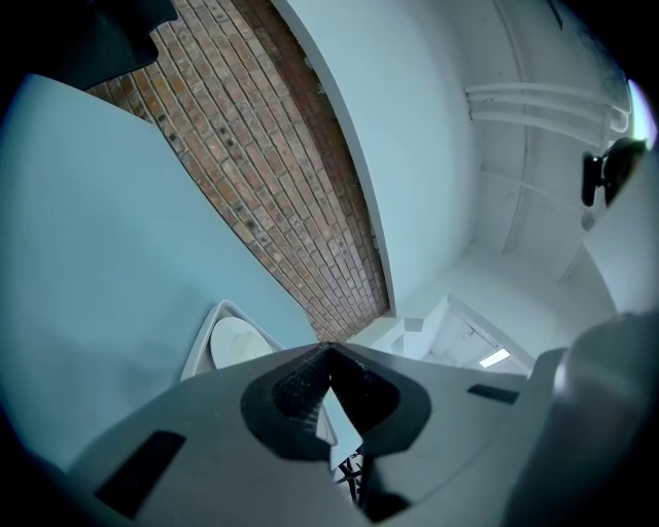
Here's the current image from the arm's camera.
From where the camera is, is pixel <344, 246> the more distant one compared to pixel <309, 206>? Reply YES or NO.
YES
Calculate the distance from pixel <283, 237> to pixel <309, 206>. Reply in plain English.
I get 8.4 inches.
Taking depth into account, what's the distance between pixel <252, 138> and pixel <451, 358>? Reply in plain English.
roughly 270.6 inches
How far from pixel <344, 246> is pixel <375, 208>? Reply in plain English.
roughly 12.4 inches
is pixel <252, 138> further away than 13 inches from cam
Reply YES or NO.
YES
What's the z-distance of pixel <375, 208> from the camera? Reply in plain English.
I'd estimate 33.0 inches.
